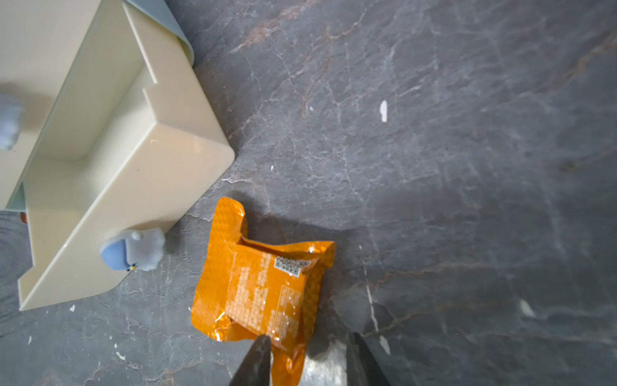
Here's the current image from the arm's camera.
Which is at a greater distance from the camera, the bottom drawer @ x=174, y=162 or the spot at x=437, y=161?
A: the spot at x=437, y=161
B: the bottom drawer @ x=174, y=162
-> B
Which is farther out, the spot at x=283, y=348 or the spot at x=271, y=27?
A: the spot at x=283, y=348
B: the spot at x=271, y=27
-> B
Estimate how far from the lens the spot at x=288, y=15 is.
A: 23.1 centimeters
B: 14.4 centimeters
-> B
